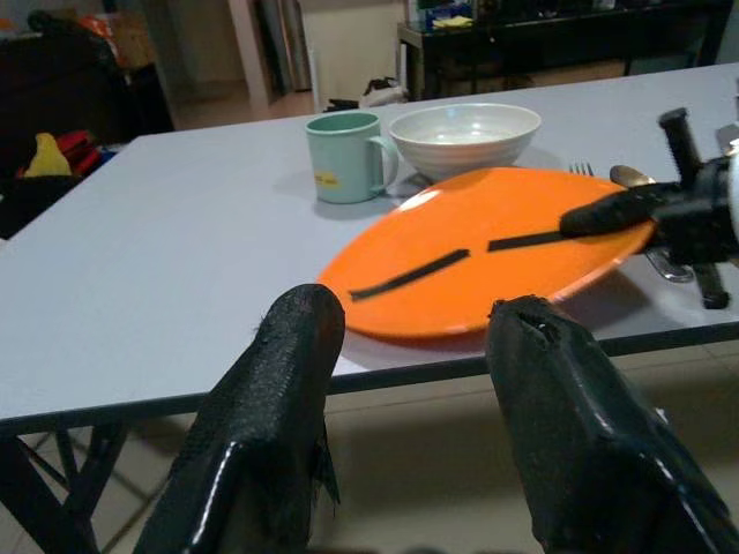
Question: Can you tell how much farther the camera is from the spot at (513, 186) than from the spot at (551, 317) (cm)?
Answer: 32.6cm

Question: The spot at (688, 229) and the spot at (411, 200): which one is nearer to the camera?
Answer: the spot at (688, 229)

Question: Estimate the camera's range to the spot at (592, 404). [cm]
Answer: 6.2cm

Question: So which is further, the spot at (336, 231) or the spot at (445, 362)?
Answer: the spot at (336, 231)

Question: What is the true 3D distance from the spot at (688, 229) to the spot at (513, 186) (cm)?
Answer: 17.3cm

